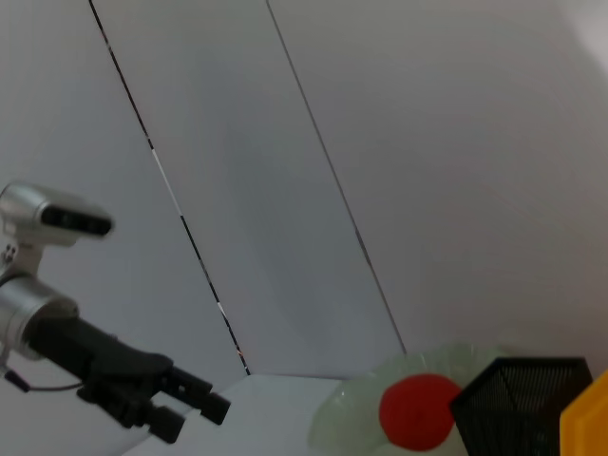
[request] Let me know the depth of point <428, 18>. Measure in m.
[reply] Its depth is about 0.535 meters.
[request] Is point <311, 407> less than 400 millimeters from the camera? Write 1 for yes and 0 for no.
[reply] 0
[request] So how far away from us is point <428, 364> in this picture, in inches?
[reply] 25.6 inches or so.
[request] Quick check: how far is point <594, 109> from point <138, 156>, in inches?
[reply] Just about 29.6 inches.
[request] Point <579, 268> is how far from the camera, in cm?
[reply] Its depth is about 51.5 centimeters.
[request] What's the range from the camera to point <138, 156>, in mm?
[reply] Depth: 998 millimeters.
